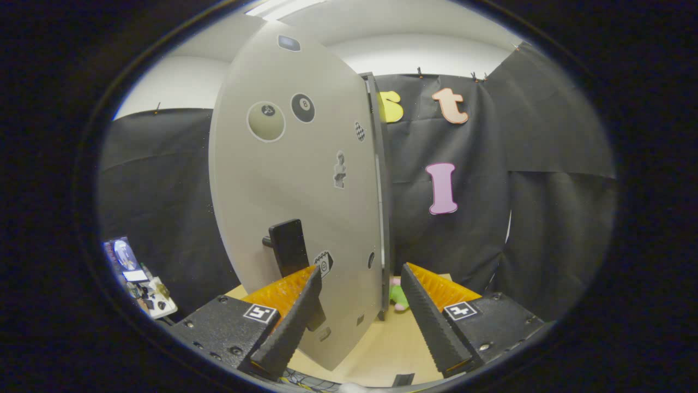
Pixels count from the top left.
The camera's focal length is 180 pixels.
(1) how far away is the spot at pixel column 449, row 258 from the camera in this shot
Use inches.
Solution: The spot at pixel column 449, row 258 sits about 36 inches away.
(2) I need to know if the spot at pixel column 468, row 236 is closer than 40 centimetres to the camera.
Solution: Nope
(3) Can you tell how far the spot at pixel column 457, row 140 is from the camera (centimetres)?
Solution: Approximately 83 centimetres.
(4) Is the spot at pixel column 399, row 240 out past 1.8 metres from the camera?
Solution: Nope
